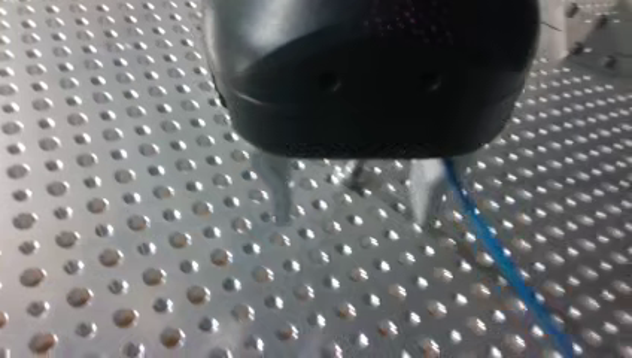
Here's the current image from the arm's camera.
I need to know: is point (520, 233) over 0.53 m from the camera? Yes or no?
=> No
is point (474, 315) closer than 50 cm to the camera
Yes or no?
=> Yes
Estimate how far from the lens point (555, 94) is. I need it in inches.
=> 13.9 in
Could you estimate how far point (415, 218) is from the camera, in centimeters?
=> 24.3 cm
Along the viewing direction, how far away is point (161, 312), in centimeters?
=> 18.3 cm
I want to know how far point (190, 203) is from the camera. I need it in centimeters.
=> 21.6 cm
